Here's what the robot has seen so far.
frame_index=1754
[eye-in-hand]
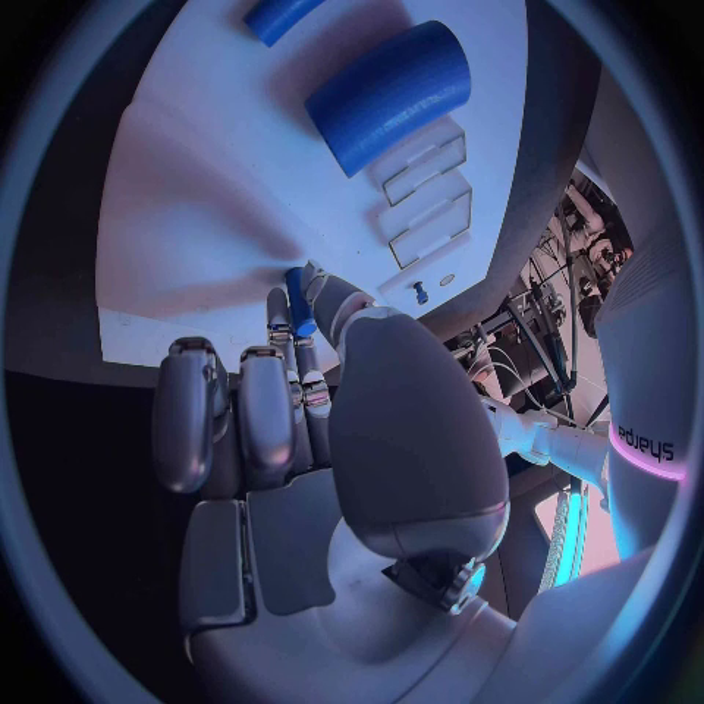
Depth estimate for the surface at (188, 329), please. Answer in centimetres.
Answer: 14.9
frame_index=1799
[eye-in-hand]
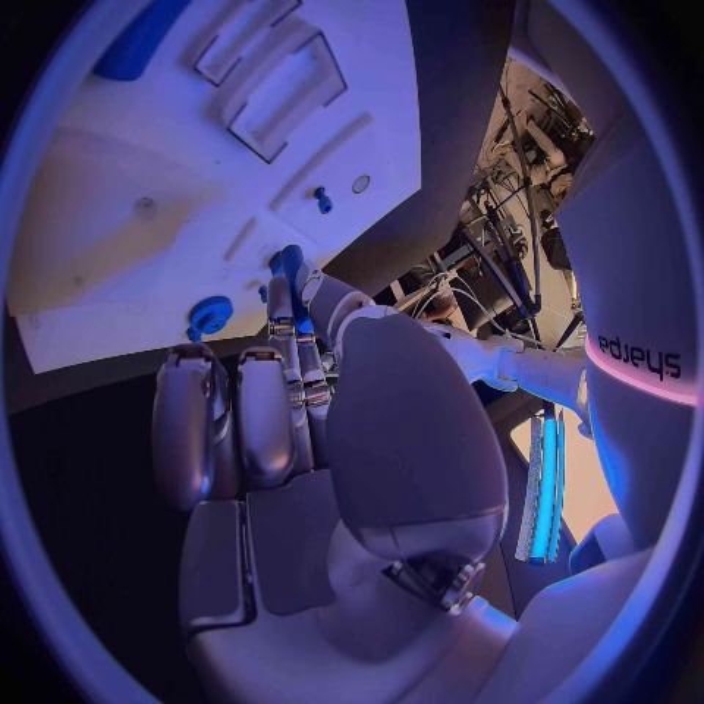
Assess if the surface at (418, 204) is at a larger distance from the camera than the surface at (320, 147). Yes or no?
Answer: Yes
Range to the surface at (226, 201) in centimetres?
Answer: 12.6
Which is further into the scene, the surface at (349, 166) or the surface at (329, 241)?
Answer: surface at (329, 241)
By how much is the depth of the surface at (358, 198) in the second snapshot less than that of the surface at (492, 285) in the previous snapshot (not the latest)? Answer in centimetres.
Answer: 12.8
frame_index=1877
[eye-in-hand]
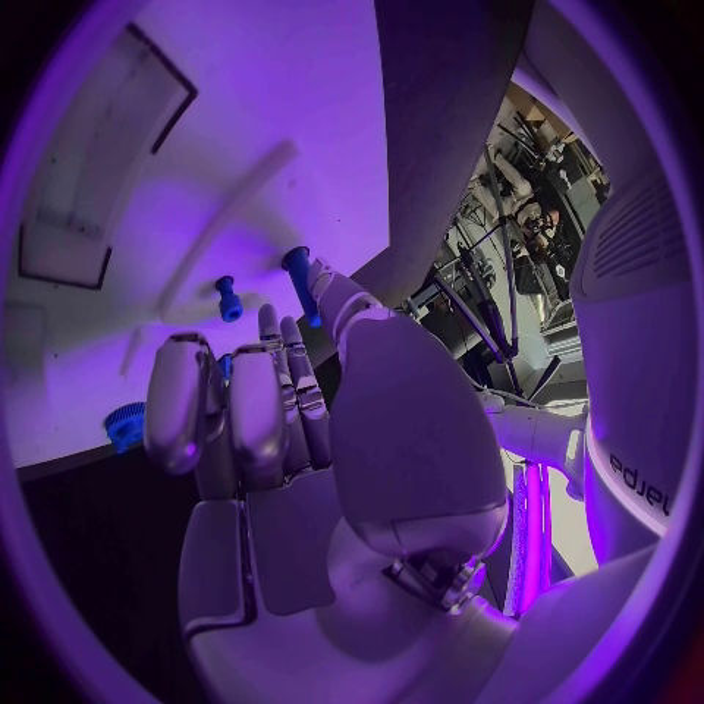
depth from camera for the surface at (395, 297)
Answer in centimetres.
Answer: 48.0
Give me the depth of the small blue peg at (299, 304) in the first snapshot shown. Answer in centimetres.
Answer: 12.5
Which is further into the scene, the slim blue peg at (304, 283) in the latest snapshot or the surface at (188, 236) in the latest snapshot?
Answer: slim blue peg at (304, 283) in the latest snapshot
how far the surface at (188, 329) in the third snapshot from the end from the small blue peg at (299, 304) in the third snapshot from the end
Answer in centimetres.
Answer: 11.9
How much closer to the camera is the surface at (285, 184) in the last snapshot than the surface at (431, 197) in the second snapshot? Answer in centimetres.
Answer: 20.9
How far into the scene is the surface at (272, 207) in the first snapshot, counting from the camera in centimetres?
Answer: 9.7
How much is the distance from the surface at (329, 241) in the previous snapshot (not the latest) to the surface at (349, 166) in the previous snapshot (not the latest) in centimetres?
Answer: 10.6
